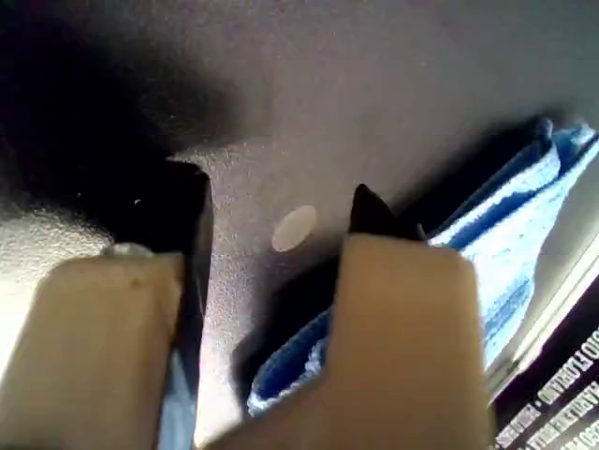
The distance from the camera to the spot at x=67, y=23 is 95 mm.
